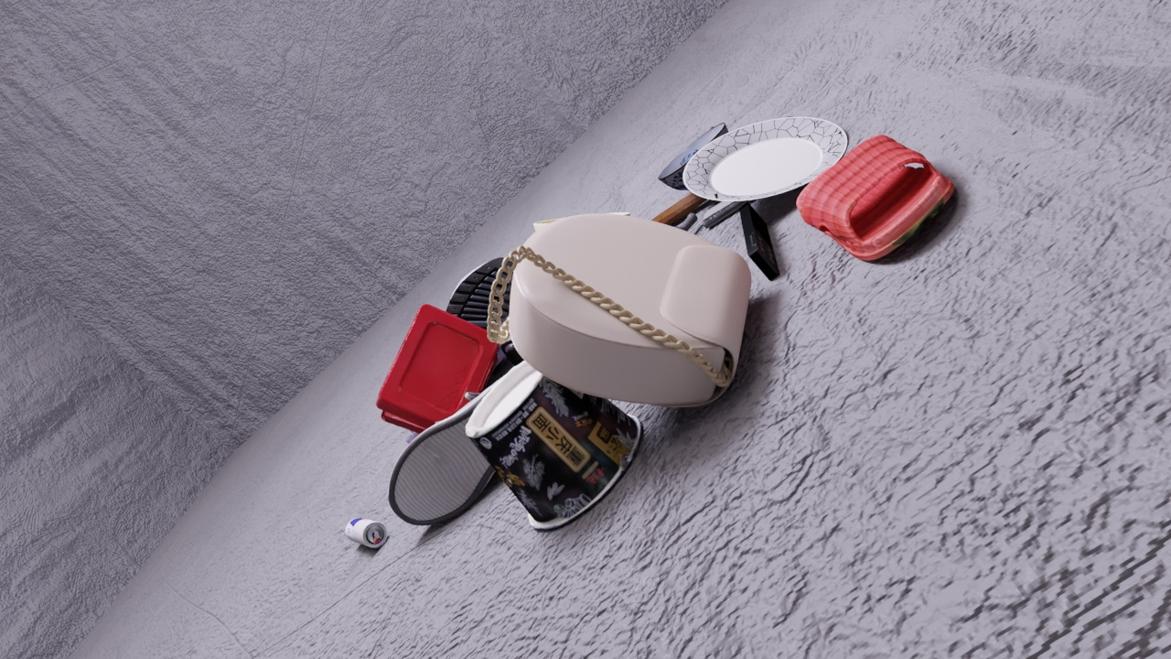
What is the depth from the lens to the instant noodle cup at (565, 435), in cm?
76.7
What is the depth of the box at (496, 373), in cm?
133.4
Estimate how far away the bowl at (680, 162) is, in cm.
111.8
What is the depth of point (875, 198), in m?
0.722
